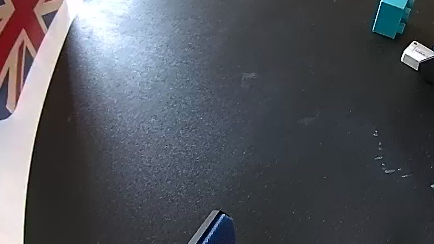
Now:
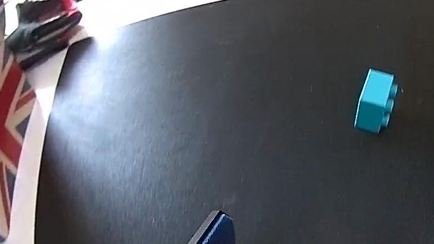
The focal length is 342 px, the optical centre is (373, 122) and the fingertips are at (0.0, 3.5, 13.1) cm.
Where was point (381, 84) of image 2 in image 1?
out of view
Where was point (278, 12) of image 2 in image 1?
out of view
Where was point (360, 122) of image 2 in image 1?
[378, 26]
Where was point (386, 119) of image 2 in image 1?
[402, 27]
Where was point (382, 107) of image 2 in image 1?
[400, 12]
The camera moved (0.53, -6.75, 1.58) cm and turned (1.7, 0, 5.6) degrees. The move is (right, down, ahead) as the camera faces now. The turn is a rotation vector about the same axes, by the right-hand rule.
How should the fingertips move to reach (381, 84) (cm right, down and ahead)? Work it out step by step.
In image 1: out of view, so can't triangulate
Estimated depth ≈ 24.1 cm
Right of the camera = (x − centre x) × depth ÷ focal length = (381 − 373) × 24.1 ÷ 342 = 0.6 cm
Down from the camera = (y − centre y) × depth ÷ focal length = (84 − 122) × 24.1 ÷ 342 = -2.7 cm
Offset = (right, down, depth) − fingertips = (0.6, -2.7, 24.1) − (0.0, 3.5, 13.1) = (0.6, -6.2, 11.0) cm
Would the fingertips close on that exact spot? no
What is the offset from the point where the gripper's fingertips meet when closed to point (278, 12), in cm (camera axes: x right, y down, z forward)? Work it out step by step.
In image 1: out of view, so can't triangulate
Estimated depth ≈ 33.0 cm
Right of the camera ≈ -9.8 cm
Down from the camera ≈ -11.4 cm
Offset = (right, down, depth) − fingertips = (-9.8, -11.4, 33.0) − (0.0, 3.5, 13.1) = (-9.8, -14.9, 19.9) cm
Would the fingertips close on that exact spot? no
